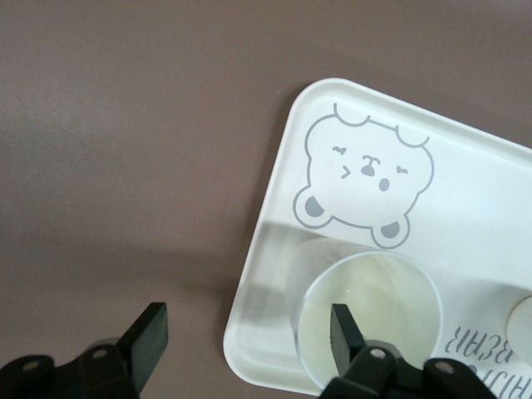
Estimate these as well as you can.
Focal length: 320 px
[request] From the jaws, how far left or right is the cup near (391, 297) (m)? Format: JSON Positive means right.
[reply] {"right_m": 0.089}
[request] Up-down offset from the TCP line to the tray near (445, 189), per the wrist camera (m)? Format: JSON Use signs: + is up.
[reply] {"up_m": 0.066}
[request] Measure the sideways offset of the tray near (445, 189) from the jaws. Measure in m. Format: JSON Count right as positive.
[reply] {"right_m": 0.146}
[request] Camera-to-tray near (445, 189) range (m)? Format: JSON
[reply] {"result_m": 0.245}
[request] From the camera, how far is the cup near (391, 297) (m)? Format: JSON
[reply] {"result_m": 0.206}
